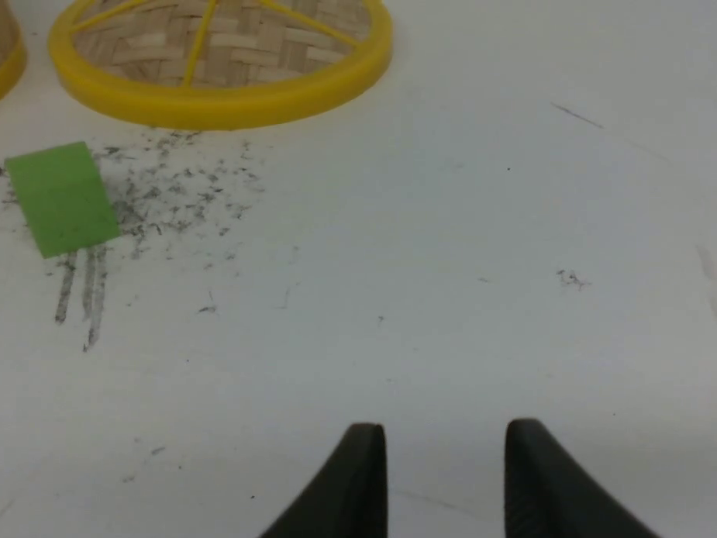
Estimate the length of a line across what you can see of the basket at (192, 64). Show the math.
True span ≈ 20.7 cm
Edge pixels: (55, 64), (387, 64)
Apparent span = 387 − 55 = 332 px
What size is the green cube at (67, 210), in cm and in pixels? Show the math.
True span ≈ 4.6 cm
Edge pixels: (45, 150), (81, 247)
Apparent span = √((81 − 45)² + (247 − 150)²) = 103 px
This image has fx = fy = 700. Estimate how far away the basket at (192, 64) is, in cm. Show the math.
Depth = focal length × true span / apparent span = 700 × 20.7 / 332 = 43.6 cm
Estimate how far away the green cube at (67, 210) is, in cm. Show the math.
Depth = focal length × true span / apparent span = 700 × 4.6 / 103 = 31.3 cm
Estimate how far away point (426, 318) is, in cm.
30.9
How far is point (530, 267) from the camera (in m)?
0.337
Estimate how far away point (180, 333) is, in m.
0.296
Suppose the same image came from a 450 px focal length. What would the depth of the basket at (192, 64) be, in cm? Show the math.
Depth = focal length × true span / apparent span = 450 × 20.7 / 332 = 28.1 cm
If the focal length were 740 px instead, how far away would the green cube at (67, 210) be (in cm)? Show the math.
Depth = focal length × true span / apparent span = 740 × 4.6 / 103 = 33.0 cm
